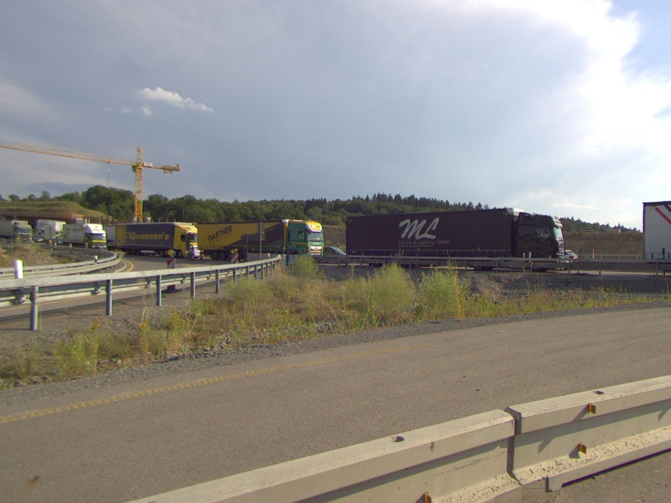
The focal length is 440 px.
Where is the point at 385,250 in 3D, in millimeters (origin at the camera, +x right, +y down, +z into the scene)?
(4000, -80, 34920)

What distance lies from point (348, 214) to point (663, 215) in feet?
71.0

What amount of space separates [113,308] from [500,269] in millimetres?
20682

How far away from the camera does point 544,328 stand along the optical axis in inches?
307

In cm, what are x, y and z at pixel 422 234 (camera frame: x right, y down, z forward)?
(647, -123, 3259)

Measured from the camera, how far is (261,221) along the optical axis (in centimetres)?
3596

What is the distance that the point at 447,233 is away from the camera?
103 ft

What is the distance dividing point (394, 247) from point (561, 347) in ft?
90.6

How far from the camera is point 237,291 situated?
47.5ft

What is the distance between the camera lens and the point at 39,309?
10.6 meters

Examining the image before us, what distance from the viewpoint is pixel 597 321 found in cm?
855

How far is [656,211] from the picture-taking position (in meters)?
23.9

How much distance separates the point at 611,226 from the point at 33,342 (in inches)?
2142

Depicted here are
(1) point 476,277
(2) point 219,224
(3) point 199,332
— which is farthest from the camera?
(2) point 219,224

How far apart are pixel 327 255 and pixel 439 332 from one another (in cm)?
2729

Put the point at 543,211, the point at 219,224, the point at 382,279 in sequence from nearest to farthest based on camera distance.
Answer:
the point at 382,279, the point at 543,211, the point at 219,224

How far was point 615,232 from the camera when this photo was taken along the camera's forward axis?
4624cm

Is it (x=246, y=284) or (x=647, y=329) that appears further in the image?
(x=246, y=284)

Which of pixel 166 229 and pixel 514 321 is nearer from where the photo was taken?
pixel 514 321

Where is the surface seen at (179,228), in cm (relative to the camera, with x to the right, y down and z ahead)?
(-1810, -251, 5191)

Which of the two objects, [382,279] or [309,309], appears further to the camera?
[309,309]

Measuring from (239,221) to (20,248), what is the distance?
906 inches

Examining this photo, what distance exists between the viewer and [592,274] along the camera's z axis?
21.1 m
